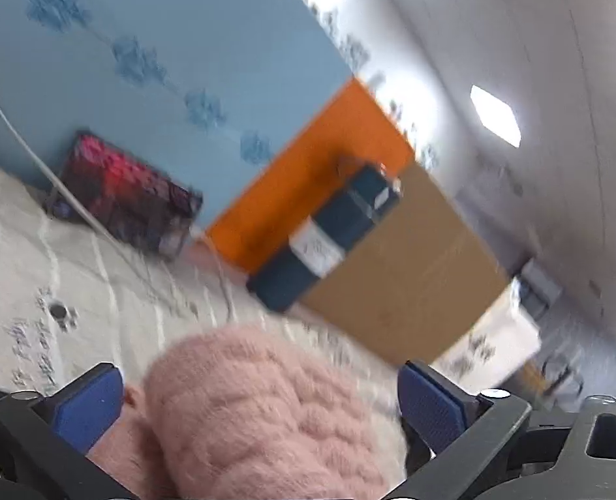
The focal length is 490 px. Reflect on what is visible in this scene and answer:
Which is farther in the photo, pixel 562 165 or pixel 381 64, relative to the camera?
pixel 381 64

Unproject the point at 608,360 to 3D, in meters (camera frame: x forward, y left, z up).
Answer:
(5.366, -3.951, -1.421)

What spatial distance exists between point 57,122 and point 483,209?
6.196 m

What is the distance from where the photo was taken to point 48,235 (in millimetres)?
313

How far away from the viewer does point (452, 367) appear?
104.5 centimetres

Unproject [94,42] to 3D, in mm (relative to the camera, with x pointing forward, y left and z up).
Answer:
(299, 149, 148)

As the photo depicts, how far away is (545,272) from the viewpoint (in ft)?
19.231

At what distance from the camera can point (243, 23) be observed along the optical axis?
369mm

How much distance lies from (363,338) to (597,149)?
3579 millimetres

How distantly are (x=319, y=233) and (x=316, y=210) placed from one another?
30 millimetres

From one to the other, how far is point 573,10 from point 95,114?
9.590ft

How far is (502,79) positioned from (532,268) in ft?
9.421

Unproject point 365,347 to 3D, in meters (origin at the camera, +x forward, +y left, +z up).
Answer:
(0.845, -0.103, -0.171)

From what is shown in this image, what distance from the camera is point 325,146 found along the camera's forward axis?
589mm

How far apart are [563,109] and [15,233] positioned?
4040mm

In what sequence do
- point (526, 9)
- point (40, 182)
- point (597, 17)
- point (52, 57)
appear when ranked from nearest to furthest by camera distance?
point (52, 57)
point (40, 182)
point (597, 17)
point (526, 9)

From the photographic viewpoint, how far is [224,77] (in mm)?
395

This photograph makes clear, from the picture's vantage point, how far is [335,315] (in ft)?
2.548

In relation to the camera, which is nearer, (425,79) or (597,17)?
(597,17)

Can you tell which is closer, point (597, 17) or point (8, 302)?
point (8, 302)

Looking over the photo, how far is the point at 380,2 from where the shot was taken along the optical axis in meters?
4.315

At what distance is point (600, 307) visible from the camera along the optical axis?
5.519 m

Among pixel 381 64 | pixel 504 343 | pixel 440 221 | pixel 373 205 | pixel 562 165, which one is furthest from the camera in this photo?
pixel 381 64
